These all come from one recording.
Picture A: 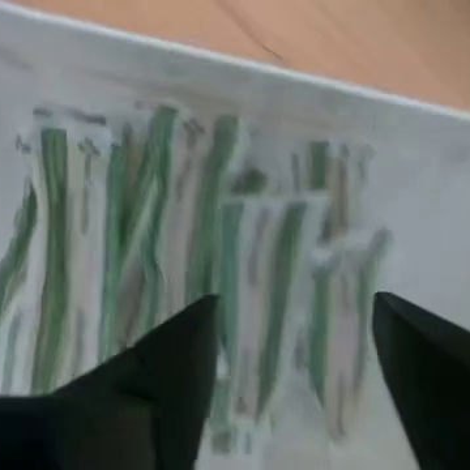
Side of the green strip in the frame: left.
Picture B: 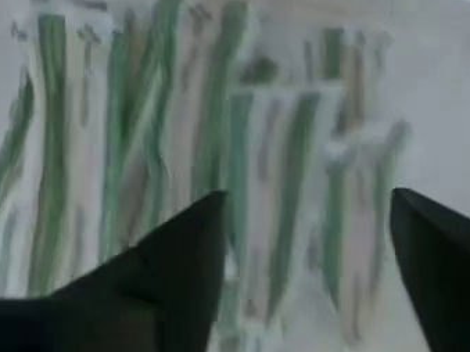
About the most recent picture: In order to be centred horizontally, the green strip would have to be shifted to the right.
